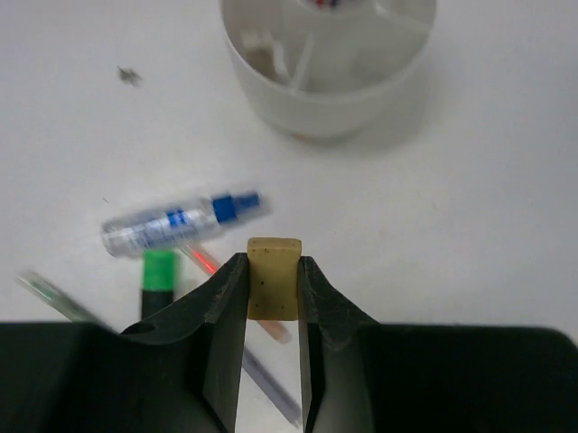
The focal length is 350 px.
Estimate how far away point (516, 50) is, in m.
0.327
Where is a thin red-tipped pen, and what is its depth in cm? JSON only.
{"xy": [203, 262], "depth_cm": 29.7}
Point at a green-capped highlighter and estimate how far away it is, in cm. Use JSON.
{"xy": [159, 271], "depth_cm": 28.7}
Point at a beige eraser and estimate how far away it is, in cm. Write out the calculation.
Position in the image: (274, 289)
Edges: (274, 237), (274, 320)
Size in the image = 320 − 237 = 83 px
Actual size ≈ 3.5 cm
Depth = focal length × actual size / size in the image = 350 × 3.5 / 83 = 14.8 cm
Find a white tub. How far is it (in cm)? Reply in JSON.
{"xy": [325, 99], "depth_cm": 22.4}
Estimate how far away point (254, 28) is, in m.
0.244
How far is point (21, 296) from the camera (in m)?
0.299
